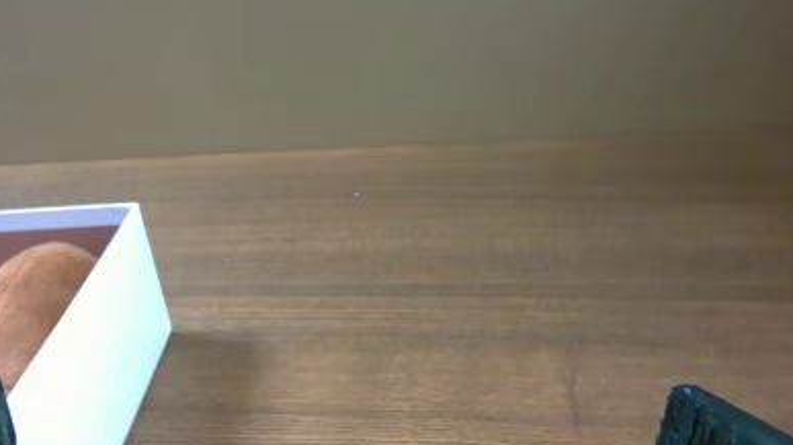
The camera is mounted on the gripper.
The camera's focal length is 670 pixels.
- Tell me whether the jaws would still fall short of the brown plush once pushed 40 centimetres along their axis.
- No
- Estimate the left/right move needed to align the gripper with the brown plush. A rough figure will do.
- Left: 15 centimetres
